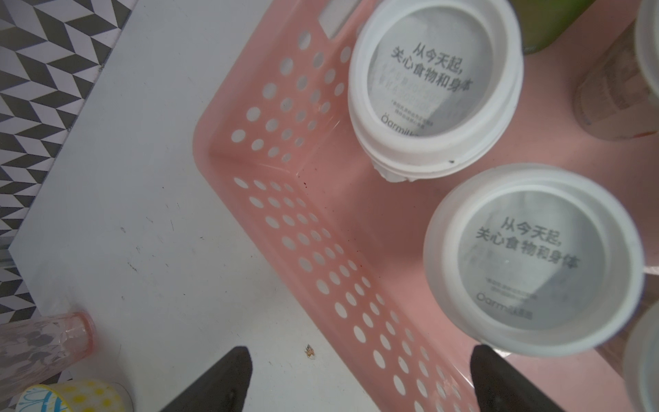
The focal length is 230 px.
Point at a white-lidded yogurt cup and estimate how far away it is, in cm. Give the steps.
Location: (534, 249)
Opposite edges: (515, 352), (552, 167)
Size in the image = √((552 - 515)² + (352 - 167)²) = 189 px
True size ≈ 6.7 cm
Depth = focal length × true size / size in the image = 230 × 6.7 / 189 = 8.2 cm
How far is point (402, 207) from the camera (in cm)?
17.2
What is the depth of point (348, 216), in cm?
18.3
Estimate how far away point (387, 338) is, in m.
0.14
